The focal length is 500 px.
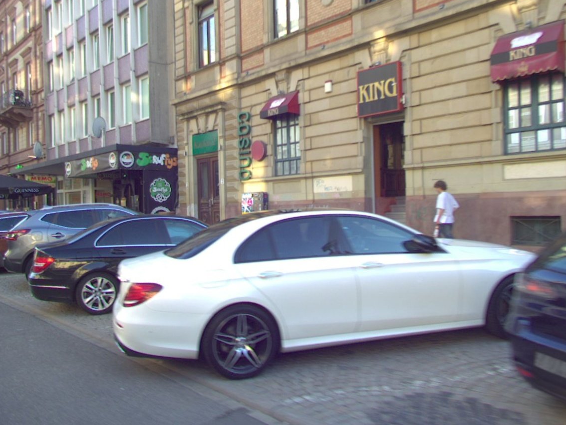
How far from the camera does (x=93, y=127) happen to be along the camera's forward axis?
19.0 meters

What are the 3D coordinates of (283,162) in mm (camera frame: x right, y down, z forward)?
(-16, -1439, 14757)

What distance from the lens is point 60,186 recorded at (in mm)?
26994

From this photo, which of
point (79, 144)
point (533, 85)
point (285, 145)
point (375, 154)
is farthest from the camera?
point (79, 144)

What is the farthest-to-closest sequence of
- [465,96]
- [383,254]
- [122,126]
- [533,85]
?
1. [122,126]
2. [465,96]
3. [533,85]
4. [383,254]

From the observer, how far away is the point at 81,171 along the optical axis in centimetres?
1896

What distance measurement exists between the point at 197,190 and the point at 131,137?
4.01 m

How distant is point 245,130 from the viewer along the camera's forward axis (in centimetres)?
1545

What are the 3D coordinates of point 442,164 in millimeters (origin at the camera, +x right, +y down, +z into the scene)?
(3471, -1024, 11195)

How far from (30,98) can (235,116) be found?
67.7ft

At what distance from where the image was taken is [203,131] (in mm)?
16959

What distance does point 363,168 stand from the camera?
492 inches

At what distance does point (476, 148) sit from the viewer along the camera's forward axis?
1063 centimetres

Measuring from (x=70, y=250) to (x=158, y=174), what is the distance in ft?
36.4

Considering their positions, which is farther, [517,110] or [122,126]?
[122,126]

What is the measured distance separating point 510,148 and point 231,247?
7789 mm

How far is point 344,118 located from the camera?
1301 cm

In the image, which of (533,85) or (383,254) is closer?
(383,254)

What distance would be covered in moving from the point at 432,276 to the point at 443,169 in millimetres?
6767

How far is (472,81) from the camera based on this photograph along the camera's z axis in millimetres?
10672

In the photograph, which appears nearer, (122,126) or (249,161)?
(249,161)

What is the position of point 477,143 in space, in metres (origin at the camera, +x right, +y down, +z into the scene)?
(3.99, -1.38, 10.64)

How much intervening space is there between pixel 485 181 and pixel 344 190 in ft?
11.8
